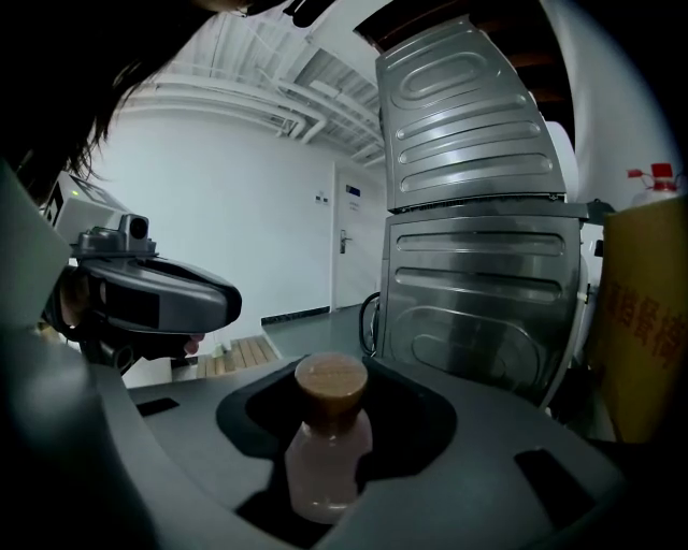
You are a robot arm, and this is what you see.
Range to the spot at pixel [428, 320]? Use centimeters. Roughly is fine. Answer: About 39 centimeters.
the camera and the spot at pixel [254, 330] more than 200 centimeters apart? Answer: no
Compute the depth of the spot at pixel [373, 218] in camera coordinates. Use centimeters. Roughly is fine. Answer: 250 centimeters, roughly.
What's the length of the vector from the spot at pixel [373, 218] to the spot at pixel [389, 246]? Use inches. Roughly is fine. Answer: That's roughly 88 inches.
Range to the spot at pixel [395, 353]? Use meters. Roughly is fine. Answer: Around 0.47 meters.
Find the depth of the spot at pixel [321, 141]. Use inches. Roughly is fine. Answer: Estimated at 70 inches.
